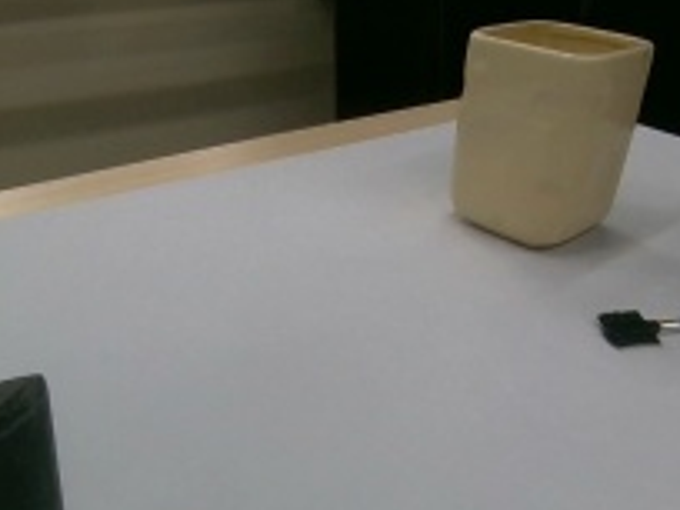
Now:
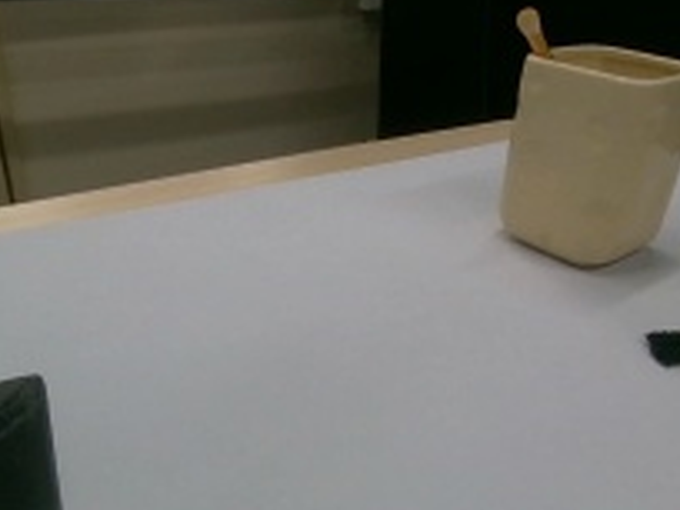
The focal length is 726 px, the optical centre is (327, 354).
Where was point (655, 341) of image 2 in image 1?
[607, 322]
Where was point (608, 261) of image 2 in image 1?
[560, 241]
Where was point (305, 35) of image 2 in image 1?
[257, 15]
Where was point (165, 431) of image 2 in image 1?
[106, 437]
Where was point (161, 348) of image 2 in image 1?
[103, 348]
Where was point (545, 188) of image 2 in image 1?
[494, 169]
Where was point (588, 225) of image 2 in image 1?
[539, 205]
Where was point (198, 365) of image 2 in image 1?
[142, 365]
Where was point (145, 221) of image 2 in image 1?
[87, 215]
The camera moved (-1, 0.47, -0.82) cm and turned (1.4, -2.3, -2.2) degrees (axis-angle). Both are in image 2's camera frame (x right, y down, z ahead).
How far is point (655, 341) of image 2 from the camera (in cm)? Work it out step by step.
Same point in image 1: (607, 322)
Lens distortion: small
Without the rotation = (607, 322) rotated by (-1.4, 2.3, 2.2) degrees = (642, 351)
Parallax in x = 642 − 655 = -13 px
Pixels from centre = 642 − 327 = 315 px
Depth = (focal length × move right − pixels from centre × move ahead) ÷ parallax = (726 × (-1) − 315 × (-0.82)) ÷ (-13) = (-726 − (-258.3)) ÷ (-13) = -467.7 ÷ (-13) = 36.0 cm
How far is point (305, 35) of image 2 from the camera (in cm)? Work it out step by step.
Same point in image 1: (257, 15)
Lens distortion: small
Without the rotation = (257, 15) rotated by (-1.4, 2.3, 2.2) degrees = (299, 35)
Parallax in x = 299 − 305 = -6 px, too small to triangulate
Depth ≈ 170.3 cm
